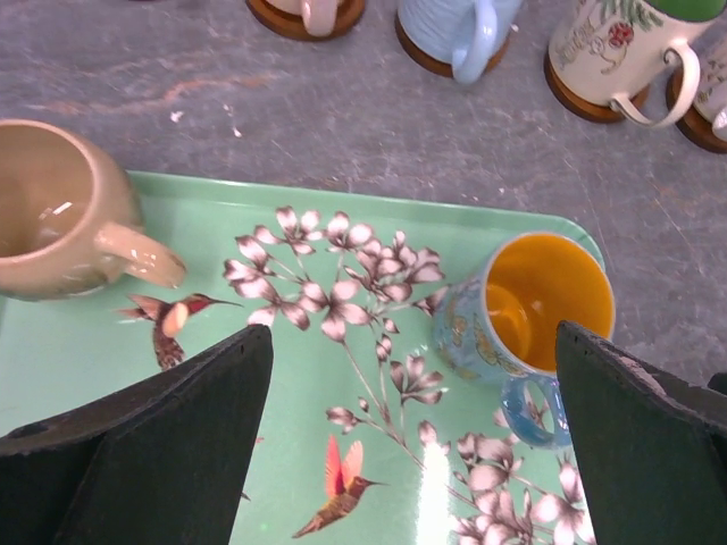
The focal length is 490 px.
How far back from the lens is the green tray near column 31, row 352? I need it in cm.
34.2 cm
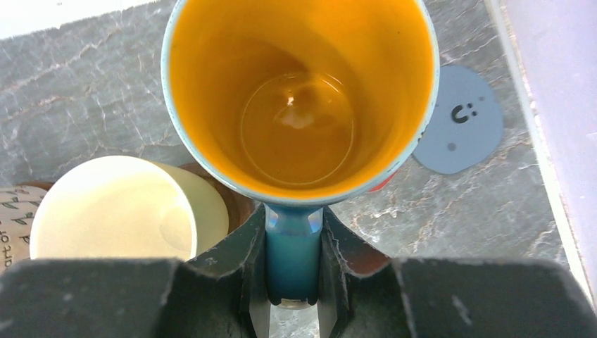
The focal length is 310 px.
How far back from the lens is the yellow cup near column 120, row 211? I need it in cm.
19.0 cm
